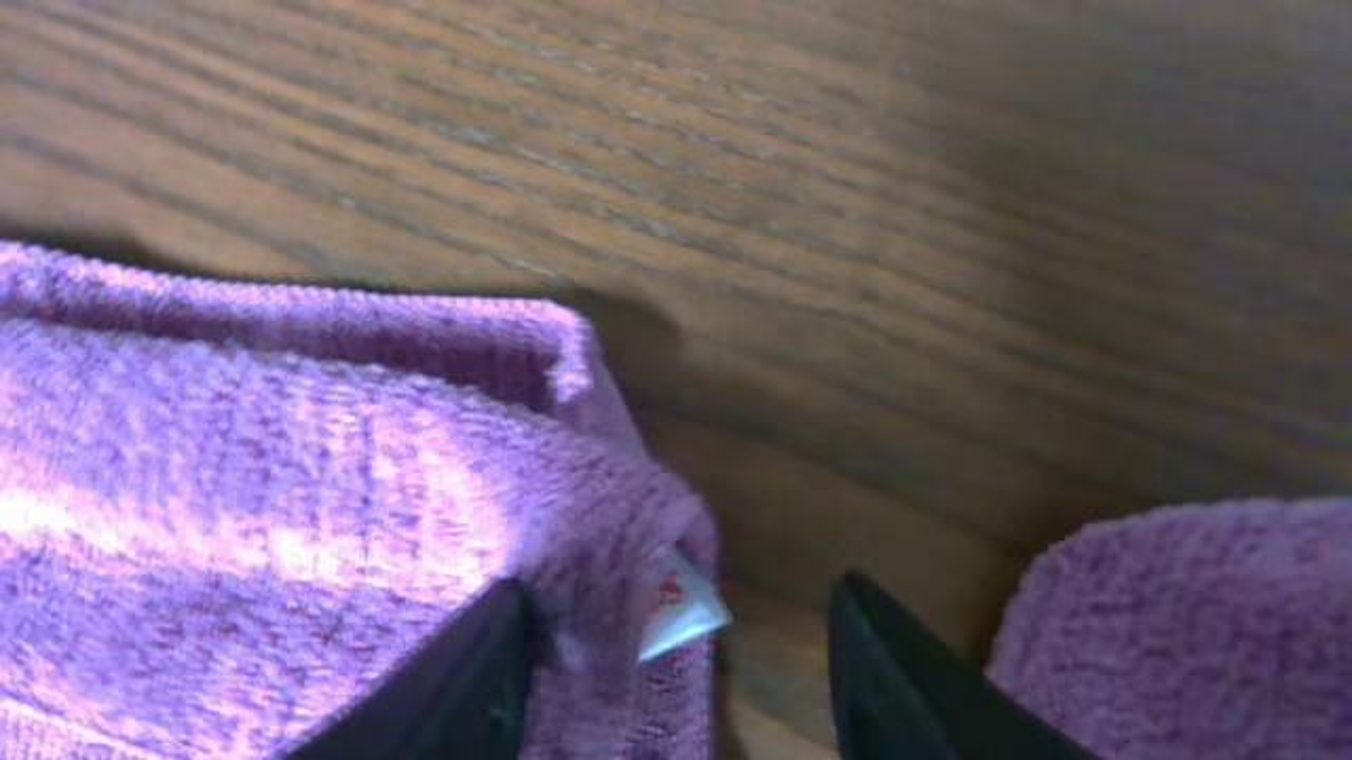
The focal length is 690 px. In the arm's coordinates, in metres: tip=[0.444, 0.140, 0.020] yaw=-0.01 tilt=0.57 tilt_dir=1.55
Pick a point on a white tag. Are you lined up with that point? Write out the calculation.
White tag: pixel (691, 613)
Spot straight below the gripper: (668, 628)
Gap right in the picture ≈ 0.004 m
Gap up in the picture ≈ 0.001 m
Picture right, in the arm's axes = (cos(yaw), sin(yaw)) = (cos(-0.01), sin(-0.01)) = (1.000, -0.010)
Picture up, in the arm's axes = (-sin(yaw), cos(yaw)) = (0.010, 1.000)
Move = gap right · picture right + gap up · picture up = 0.004 · (1.000, -0.010) + 0.001 · (0.010, 1.000) = (0.004, 0.001) m
Goal = tip + move = (0.444, 0.140) + (0.004, 0.001) = (0.448, 0.141) m
Length of the move = √(0.004² + 0.001²) = 0.004 m
Lined up (within 0.02 m)? 0.004 < 0.02, so yes
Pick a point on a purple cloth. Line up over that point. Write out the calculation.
Purple cloth: pixel (303, 454)
Spot straight below the gripper: (668, 628)
Gap right in the picture ≈ -0.054 m
Gap up in the picture ≈ 0.023 m
Picture right, in the arm's axes = (cos(yaw), sin(yaw)) = (cos(-0.01), sin(-0.01)) = (1.000, -0.010)
Picture up, in the arm's axes = (-sin(yaw), cos(yaw)) = (0.010, 1.000)
Move = gap right · picture right + gap up · picture up = -0.054 · (1.000, -0.010) + 0.023 · (0.010, 1.000) = (-0.054, 0.024) m
Goal = tip + move = (0.444, 0.140) + (-0.054, 0.024) = (0.390, 0.164) m
Length of the move = √((-0.054)² + 0.024²) = 0.059 m
Lined up already (within 0.02 m)? 0.059 ≥ 0.02, so no
